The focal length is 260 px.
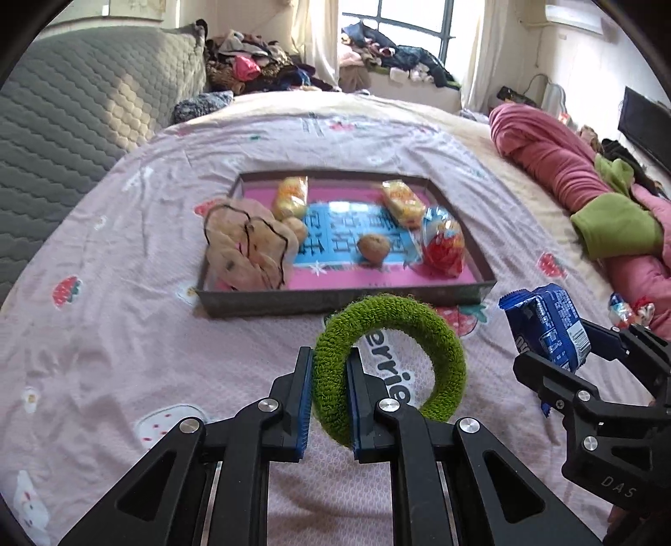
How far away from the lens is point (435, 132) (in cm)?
69.3

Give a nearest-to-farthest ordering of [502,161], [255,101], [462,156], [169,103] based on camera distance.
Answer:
1. [462,156]
2. [502,161]
3. [169,103]
4. [255,101]

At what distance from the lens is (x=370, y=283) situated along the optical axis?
0.263 metres

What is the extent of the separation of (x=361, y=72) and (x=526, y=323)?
2741 millimetres

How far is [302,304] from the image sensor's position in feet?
0.753

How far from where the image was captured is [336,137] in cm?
52.9

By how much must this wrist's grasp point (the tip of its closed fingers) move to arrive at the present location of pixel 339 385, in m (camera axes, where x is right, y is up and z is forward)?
(0.003, -0.007, -0.026)

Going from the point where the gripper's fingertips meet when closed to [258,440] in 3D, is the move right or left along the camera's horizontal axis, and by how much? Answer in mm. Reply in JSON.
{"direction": "left", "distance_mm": 21}

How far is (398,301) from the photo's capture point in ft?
0.398

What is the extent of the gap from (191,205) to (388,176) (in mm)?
308

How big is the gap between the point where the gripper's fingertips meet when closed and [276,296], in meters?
0.103

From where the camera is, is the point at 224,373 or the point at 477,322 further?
the point at 477,322

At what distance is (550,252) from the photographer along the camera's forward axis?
33.2 cm

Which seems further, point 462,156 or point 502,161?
point 502,161

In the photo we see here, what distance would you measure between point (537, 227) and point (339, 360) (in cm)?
51.1

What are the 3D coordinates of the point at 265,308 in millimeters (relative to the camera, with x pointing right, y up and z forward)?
(-60, -19, 228)

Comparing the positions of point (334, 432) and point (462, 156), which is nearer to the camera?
point (334, 432)

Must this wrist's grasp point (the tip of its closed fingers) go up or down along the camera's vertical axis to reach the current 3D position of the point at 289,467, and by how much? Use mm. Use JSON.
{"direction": "down", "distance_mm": 87}

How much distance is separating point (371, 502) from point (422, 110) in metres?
1.522

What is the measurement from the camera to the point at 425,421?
7.0cm

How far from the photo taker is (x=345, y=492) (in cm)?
13.3

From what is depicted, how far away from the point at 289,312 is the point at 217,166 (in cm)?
35.3

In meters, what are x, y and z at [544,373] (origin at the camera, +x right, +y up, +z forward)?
(0.107, -0.043, 0.093)

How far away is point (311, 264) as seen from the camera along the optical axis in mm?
275

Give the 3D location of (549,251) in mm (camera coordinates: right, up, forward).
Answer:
(381, 63, 331)

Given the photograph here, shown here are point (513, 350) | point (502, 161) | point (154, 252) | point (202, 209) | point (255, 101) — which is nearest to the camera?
point (513, 350)

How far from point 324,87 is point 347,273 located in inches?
82.25
